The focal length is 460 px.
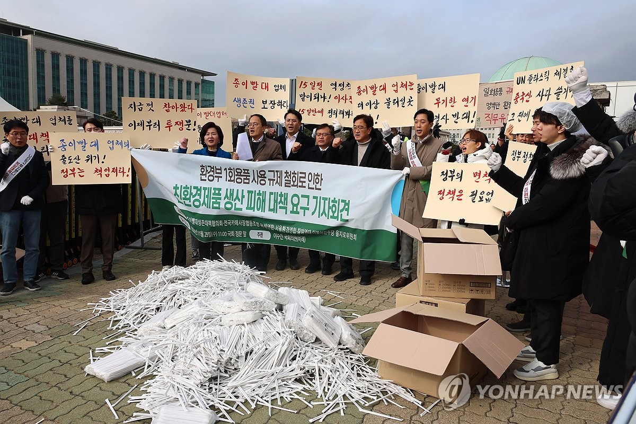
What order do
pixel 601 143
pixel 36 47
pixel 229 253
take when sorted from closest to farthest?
pixel 601 143
pixel 229 253
pixel 36 47

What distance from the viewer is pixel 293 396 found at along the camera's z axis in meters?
3.34

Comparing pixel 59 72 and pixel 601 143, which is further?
pixel 59 72

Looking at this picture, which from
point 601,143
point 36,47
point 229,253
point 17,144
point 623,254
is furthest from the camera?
point 36,47

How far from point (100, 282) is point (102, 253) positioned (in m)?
0.45

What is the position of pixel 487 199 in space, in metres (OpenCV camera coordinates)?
(1.98, -0.15, 5.43)

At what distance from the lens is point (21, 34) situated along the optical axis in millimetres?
75312

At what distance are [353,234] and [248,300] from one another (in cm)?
242

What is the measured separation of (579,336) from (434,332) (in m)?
1.92

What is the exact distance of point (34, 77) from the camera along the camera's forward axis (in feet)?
246

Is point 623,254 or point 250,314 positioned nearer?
point 623,254

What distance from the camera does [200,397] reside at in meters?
3.16

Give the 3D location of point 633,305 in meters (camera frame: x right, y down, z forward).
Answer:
(1.24, 0.36, 1.82)

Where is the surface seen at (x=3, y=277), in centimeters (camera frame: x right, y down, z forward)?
(-391, 81, 576)

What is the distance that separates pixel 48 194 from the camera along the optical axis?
6.31 m

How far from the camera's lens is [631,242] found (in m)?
2.71

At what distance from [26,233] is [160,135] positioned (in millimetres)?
2226

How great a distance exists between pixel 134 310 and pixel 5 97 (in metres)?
83.4

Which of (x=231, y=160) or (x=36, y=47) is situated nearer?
(x=231, y=160)

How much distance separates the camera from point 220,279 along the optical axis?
4.75 m

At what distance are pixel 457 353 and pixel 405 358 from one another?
35 cm

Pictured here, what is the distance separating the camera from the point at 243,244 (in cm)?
667

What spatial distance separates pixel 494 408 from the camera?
10.7 ft
